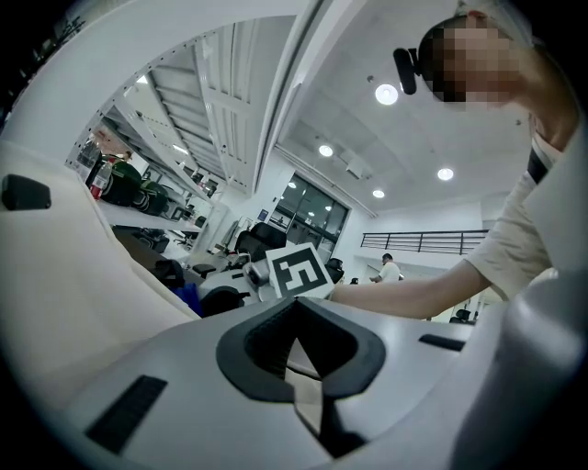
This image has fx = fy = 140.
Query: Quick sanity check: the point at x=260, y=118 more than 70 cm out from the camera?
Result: Yes.
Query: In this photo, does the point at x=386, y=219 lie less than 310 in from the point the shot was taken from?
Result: Yes.
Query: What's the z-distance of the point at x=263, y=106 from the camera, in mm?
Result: 1340 mm.
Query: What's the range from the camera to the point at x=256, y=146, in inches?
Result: 85.7 in.
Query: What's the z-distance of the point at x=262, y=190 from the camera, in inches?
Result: 214.3 in.
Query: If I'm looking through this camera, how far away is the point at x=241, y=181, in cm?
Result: 474.2 cm.
